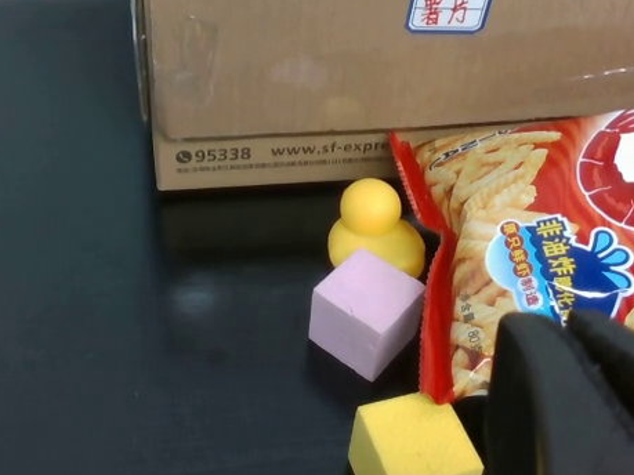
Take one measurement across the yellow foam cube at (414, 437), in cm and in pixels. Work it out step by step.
Physical size ≈ 4.5 cm
Edge pixels: (351, 437), (468, 437)
Size in pixels = 468 - 351 = 117 px
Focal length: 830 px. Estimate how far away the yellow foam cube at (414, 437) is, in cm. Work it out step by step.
Distance from the camera = focal length * physical size / size in pixels = 830 * 4.5 / 117 = 31.9 cm
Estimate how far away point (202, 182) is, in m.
0.452
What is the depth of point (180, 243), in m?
0.436
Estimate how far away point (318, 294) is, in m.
0.370
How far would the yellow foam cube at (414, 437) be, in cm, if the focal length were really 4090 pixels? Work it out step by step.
Distance from the camera = focal length * physical size / size in pixels = 4090 * 4.5 / 117 = 157.3 cm
